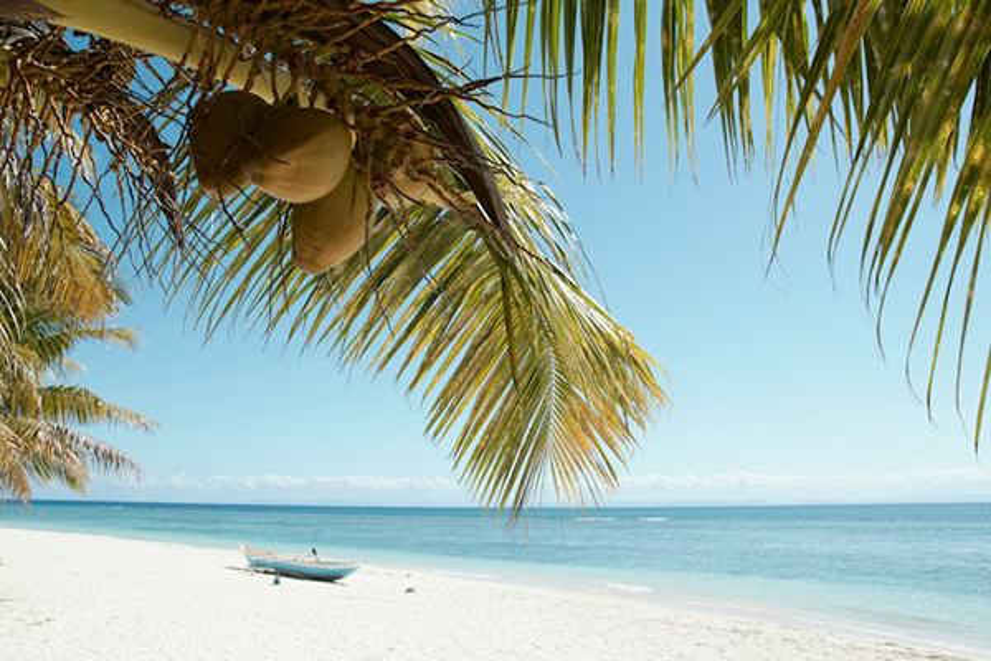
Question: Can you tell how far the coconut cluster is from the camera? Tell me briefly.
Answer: Roughly 7.7 feet from the viewpoint.

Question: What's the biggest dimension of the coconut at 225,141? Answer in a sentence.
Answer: It's 0.8 feet long.

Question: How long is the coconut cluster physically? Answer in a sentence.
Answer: That's around 1.5 feet.

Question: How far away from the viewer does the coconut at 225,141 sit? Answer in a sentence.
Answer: That's 8.0 feet.

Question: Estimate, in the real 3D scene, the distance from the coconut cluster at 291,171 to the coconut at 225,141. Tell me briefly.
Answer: Somewhere around 0.7 feet.

